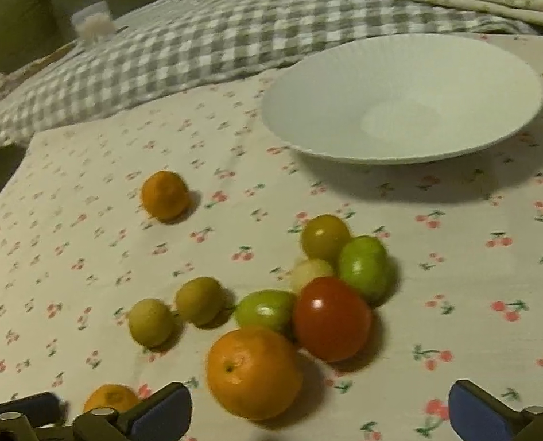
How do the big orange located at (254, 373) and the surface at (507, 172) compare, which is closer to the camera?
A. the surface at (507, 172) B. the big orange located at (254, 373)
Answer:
B
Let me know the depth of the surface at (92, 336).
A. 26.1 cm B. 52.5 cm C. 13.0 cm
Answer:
A
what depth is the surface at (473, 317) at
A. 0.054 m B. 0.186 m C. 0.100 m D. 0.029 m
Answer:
B
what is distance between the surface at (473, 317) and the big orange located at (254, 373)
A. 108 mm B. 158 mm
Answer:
A
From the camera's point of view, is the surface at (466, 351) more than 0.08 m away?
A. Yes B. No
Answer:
A
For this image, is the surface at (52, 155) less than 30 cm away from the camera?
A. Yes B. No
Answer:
B
